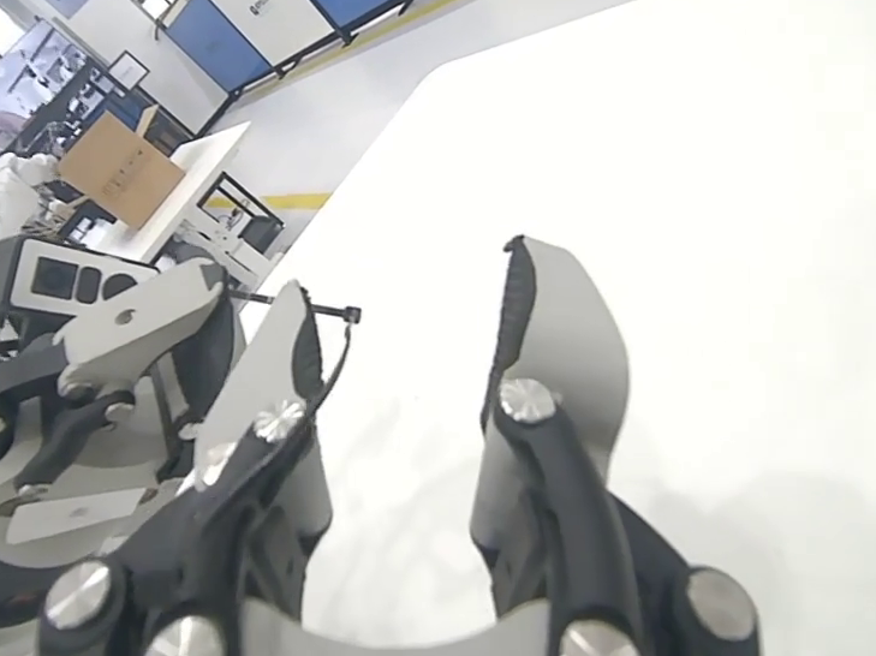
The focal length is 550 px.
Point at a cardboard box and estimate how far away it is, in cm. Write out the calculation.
Position in the image: (111, 166)
Endpoints: (96, 201), (143, 141)
Size in the image = sqrt((143 - 96)^2 + (201 - 141)^2) = 76 px
Actual size: about 21.7 cm
Distance = focal length * actual size / size in the image = 550 * 21.7 / 76 = 157.0 cm
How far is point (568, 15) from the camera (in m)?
1.97
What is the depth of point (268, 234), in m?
2.46
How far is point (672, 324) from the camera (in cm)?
26.0
